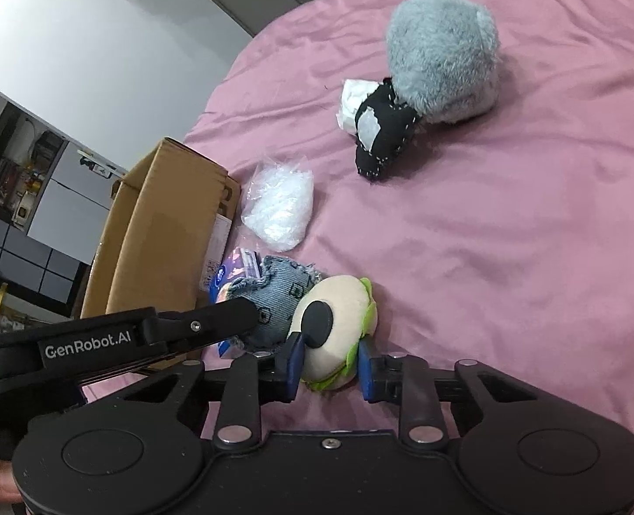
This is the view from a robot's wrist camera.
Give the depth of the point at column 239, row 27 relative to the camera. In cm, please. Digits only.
130.1

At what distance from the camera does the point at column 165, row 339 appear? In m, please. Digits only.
0.102

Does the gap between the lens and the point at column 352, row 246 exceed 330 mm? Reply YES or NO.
NO.

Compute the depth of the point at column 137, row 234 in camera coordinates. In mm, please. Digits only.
230

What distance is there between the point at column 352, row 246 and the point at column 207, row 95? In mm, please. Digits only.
1478

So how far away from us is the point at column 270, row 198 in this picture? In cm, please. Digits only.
23.4

